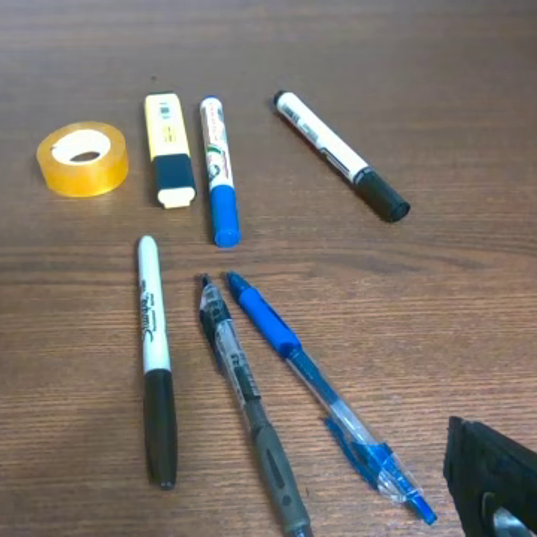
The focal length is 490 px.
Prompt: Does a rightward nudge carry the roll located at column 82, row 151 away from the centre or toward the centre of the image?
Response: toward the centre

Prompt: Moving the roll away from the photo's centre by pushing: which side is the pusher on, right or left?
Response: right

